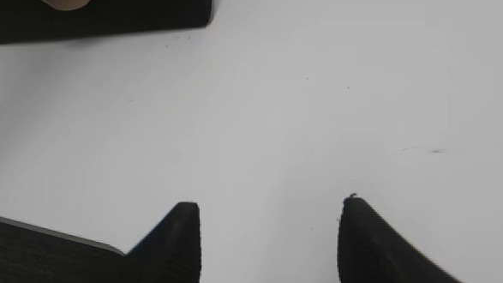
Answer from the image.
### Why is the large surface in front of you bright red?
It isn't red; the large surface is white or pale grey.

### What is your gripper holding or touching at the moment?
Nothing that I can see

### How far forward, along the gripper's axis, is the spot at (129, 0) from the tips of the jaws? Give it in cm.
28.1

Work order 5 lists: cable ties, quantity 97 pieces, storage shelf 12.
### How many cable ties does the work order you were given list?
The work order lists 97 pieces.

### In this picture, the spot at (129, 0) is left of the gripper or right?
left

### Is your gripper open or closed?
My gripper is open, with a gap between its two fingers.

